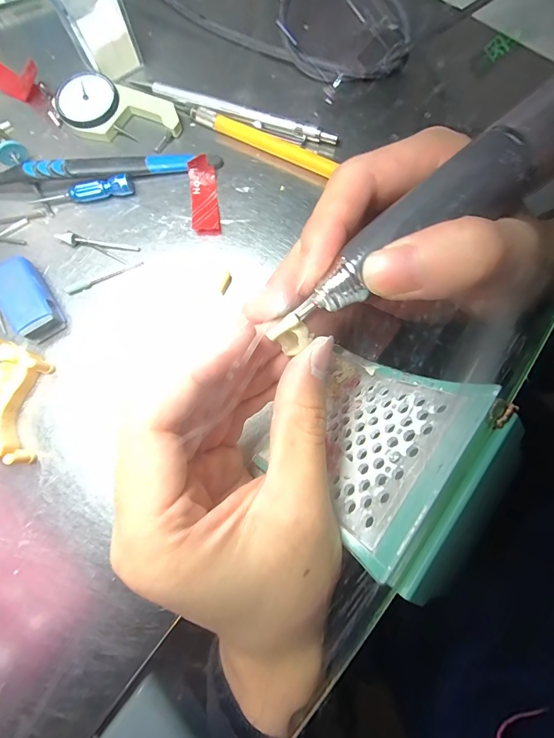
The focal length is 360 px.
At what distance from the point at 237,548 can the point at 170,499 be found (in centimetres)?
2.8

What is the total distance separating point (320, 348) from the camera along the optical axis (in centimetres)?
12.7

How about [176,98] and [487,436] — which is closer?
[487,436]

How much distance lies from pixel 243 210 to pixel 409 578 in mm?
202

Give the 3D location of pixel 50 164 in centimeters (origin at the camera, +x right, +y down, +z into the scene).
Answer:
(-13.3, -12.0, 21.1)

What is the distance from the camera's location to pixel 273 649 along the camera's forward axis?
0.130m

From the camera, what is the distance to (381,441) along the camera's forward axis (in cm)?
14.7

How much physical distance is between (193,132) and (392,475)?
23.4 centimetres

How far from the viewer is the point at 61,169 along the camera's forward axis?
0.212 m

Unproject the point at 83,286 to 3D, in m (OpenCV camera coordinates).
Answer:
(-0.111, -0.047, 0.207)

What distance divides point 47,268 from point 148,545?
18.3cm

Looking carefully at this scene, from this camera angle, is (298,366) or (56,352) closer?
(298,366)

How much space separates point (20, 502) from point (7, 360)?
0.241 feet

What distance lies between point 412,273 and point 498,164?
4.4 cm

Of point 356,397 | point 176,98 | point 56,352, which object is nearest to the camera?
point 356,397

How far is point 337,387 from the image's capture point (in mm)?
187

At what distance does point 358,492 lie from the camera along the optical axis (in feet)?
0.456

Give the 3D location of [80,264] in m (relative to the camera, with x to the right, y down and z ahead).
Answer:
(-0.115, -0.061, 0.210)

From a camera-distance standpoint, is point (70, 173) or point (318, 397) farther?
point (70, 173)

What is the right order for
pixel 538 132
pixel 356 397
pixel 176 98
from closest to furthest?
1. pixel 538 132
2. pixel 356 397
3. pixel 176 98

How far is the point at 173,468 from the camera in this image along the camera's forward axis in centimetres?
10.6

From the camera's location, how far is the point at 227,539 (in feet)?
0.371

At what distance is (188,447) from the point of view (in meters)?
0.136
